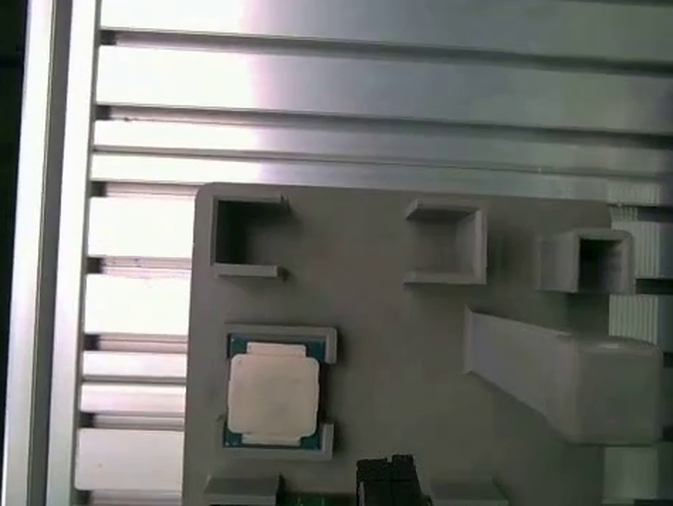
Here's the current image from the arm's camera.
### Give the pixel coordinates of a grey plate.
(385, 284)

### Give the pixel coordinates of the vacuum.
not in frame

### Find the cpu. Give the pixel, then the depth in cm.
(273, 397), 27.2 cm

